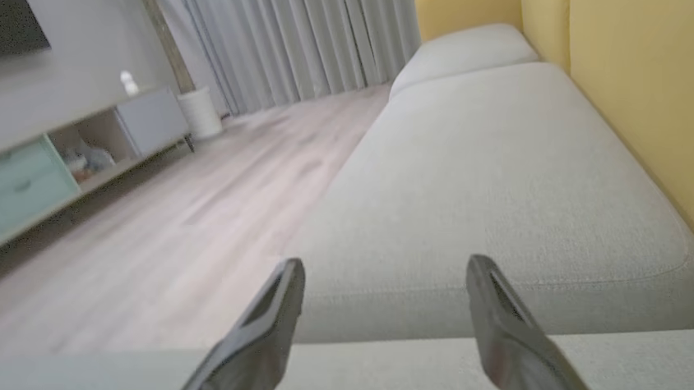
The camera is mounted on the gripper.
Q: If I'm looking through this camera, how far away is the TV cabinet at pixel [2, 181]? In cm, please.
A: 188.8 centimeters
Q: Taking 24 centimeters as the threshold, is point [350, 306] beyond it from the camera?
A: yes
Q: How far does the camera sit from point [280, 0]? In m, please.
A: 3.475 meters
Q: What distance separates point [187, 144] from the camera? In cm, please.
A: 310.0 centimeters
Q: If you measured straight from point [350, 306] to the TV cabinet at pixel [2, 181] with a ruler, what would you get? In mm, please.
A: 2077 millimeters
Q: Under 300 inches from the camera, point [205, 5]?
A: yes
